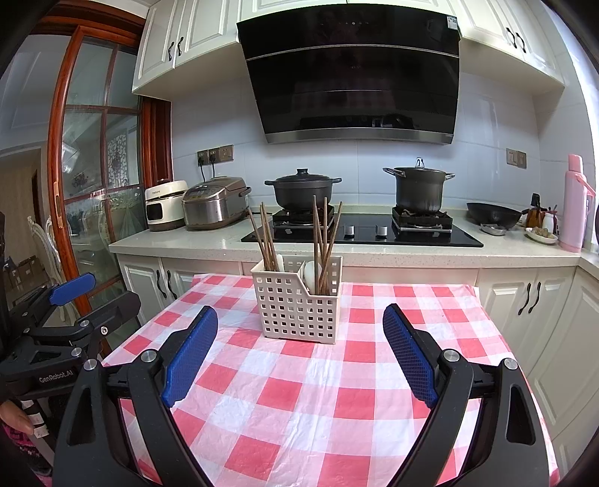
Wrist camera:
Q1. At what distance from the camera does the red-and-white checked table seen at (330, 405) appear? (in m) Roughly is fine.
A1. 0.27 m

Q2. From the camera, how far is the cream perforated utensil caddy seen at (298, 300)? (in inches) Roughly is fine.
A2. 15 in

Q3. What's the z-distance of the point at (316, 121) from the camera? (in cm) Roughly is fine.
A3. 92 cm

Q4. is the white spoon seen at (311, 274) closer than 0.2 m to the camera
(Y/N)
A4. N

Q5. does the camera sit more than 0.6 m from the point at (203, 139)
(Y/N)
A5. Y

